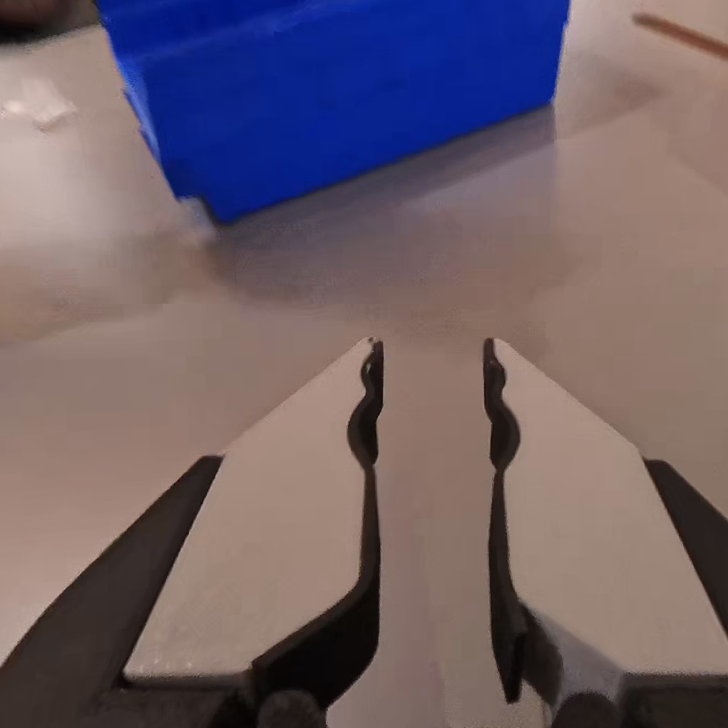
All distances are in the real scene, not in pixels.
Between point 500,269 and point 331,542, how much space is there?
263 millimetres

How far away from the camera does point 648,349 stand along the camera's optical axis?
0.257 m

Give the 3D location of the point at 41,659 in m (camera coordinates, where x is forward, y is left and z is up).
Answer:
(0.067, 0.035, -0.033)

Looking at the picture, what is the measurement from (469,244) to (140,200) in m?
0.248

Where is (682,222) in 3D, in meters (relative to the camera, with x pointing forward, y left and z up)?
(0.314, -0.185, 0.081)

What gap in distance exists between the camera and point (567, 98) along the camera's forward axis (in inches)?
17.17

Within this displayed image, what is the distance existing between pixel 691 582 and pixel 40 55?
32.94 inches

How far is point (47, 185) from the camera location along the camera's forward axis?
487mm

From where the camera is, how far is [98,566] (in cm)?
7.8

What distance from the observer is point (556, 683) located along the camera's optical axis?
6.5cm

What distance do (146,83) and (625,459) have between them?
0.319 m

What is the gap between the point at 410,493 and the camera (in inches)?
9.20

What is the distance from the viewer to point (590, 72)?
0.456 m

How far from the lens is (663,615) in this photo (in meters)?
0.063

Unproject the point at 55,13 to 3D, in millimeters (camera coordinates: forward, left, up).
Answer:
(292, 135, 157)

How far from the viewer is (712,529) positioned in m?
0.074
